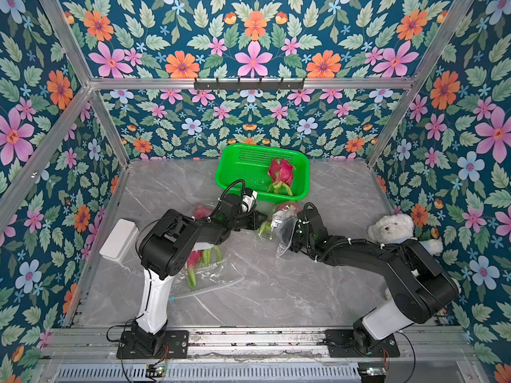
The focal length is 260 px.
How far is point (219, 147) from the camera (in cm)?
119.2
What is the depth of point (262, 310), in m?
0.815
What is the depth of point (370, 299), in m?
0.833
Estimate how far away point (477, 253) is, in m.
0.734
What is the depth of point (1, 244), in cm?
62.7
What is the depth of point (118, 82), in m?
0.945
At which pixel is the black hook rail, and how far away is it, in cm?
(259, 85), 93.2 cm
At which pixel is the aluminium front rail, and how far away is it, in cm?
(71, 355), 74.2 cm
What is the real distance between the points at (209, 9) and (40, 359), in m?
1.133
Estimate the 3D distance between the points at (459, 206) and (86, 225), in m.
1.268
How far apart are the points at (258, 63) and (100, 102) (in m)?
0.622
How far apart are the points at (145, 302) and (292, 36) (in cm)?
88.6
